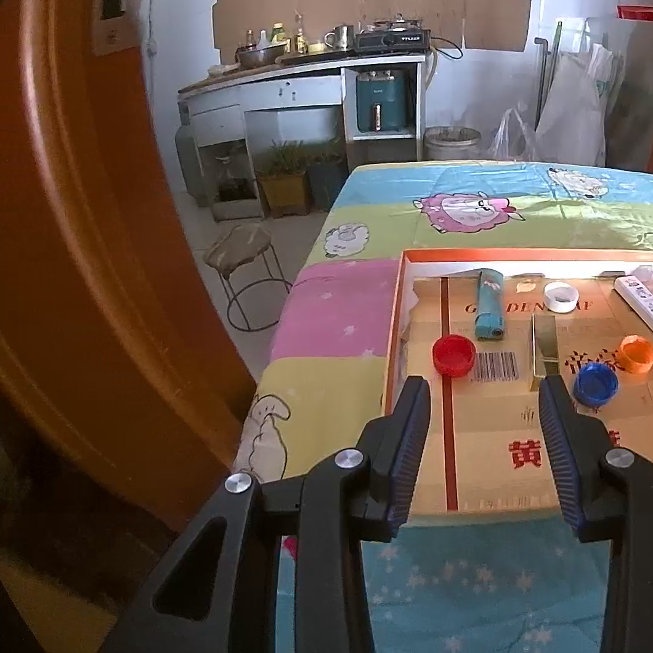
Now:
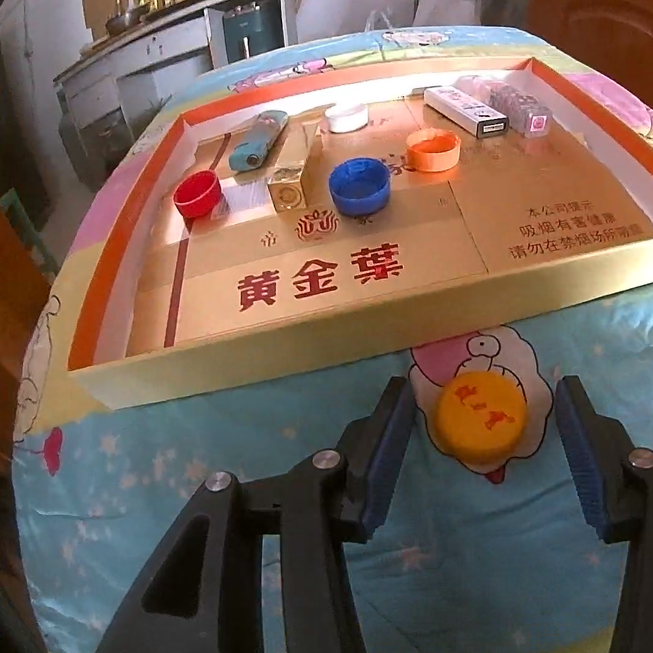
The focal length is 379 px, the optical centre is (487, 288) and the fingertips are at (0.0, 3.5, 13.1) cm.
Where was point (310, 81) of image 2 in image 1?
[527, 253]
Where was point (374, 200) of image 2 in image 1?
[607, 400]
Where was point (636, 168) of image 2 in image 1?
out of view
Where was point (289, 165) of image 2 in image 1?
[530, 347]
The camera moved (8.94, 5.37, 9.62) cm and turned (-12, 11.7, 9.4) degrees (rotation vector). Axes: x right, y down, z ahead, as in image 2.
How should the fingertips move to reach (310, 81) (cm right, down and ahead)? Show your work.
In image 1: (527, 253)
Lens distortion: too large to triangulate
Depth ~ 23.3 cm
Right of the camera ~ -13.5 cm
Down from the camera ~ -15.8 cm
From the fingertips = (right, down, depth) - fingertips = (-13.5, -15.8, 23.3) - (0.0, 3.5, 13.1) = (-13.5, -19.3, 10.2) cm
Would closing now pinch that exact spot? no
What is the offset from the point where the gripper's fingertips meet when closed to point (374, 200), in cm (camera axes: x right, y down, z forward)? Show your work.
In image 1: (607, 400)
Lens distortion: too large to triangulate
Depth ~ 16.6 cm
Right of the camera ~ -5.2 cm
Down from the camera ~ -4.1 cm
From the fingertips = (right, down, depth) - fingertips = (-5.2, -4.1, 16.6) - (0.0, 3.5, 13.1) = (-5.2, -7.6, 3.5) cm
Would closing now pinch that exact spot? no
